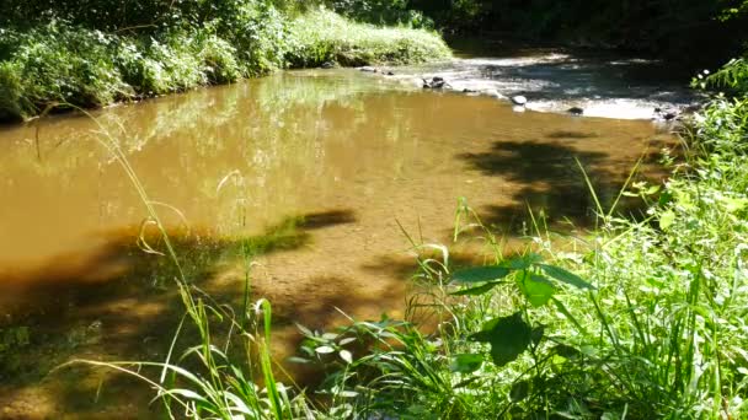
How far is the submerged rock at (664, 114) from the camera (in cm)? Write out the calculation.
Opposite edges: (653, 112), (678, 114)
Actual size ≈ 34.2 cm
Size in pixels = sqrt((678 - 653)^2 + (114 - 112)^2) = 25 px
Focal length ≈ 750 px
Distance = focal length * actual size / size in pixels = 750 * 34.2 / 25 = 1026.0 cm
